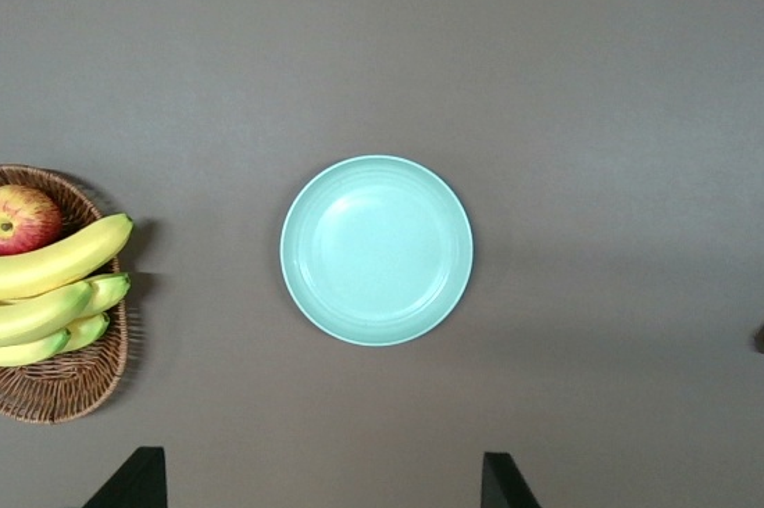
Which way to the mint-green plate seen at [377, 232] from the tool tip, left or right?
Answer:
right
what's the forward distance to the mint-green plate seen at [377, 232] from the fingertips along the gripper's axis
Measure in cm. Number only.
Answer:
41.6
